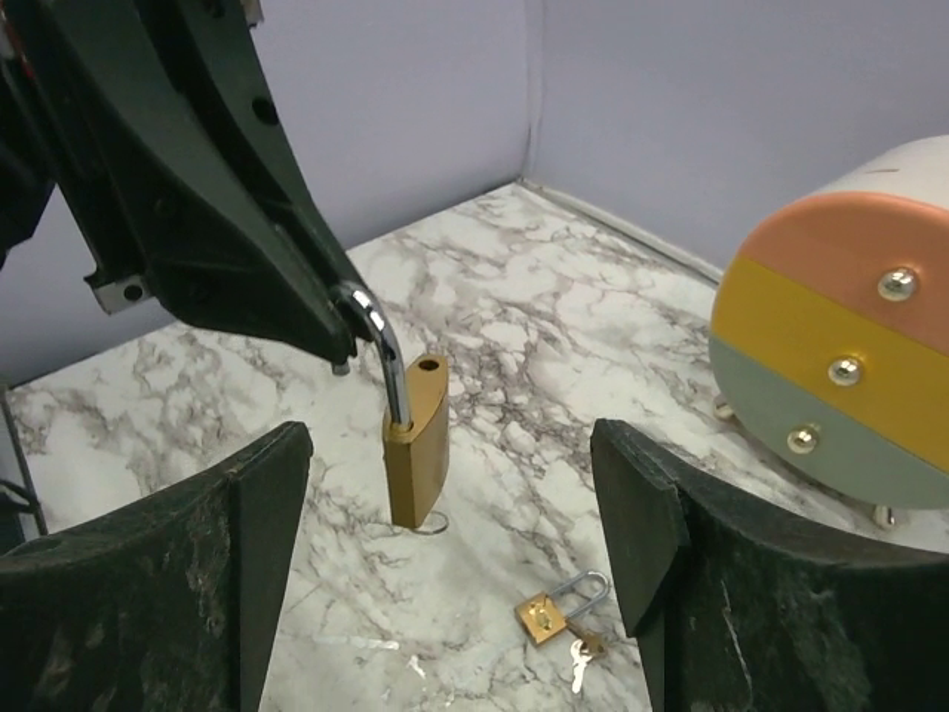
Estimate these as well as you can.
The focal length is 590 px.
How far should the end effector advance along its axis to be level with the padlock at [417, 392] in mm? Leave out the unit. 34
If the jaws kept going straight ahead, would they pass within 20 mm of the padlock at [417, 392]? nope
After going 78 mm forward, am I still short of the curved silver steel shackle at [350, 292]? nope
